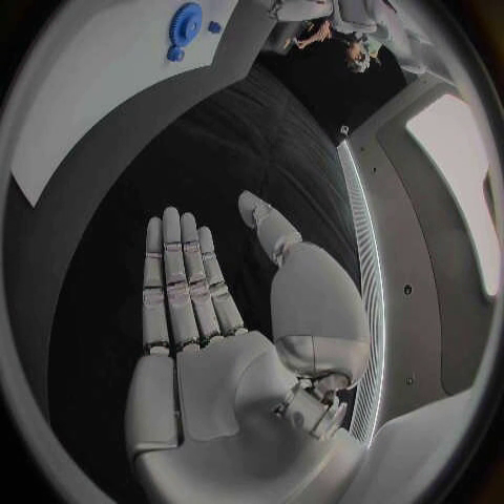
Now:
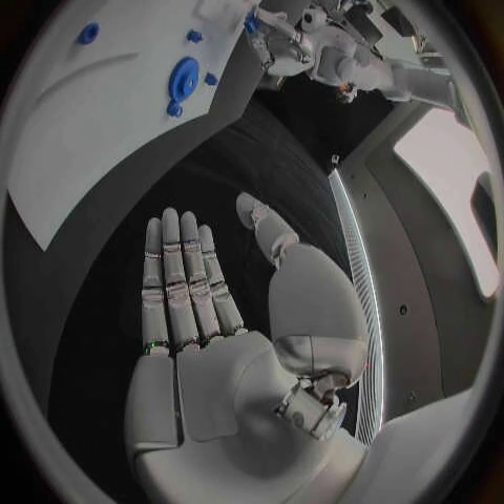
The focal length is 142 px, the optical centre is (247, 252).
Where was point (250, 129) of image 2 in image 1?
[255, 94]
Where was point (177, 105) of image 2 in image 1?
[179, 49]
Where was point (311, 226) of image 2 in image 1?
[318, 195]
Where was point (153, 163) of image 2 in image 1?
[152, 113]
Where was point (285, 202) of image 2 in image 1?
[292, 168]
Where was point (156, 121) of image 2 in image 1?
[157, 65]
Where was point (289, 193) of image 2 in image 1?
[296, 160]
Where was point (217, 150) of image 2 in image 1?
[221, 113]
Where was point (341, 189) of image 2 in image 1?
[350, 161]
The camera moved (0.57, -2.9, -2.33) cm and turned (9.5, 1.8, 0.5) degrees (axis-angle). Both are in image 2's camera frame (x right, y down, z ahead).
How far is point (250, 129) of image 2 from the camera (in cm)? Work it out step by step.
In image 1: (255, 94)
Lens distortion: too large to triangulate
Depth by eye ≈ 149.2 cm
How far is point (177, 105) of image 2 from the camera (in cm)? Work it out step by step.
In image 1: (179, 49)
Lens distortion: too large to triangulate
Depth by eye ≈ 16.2 cm
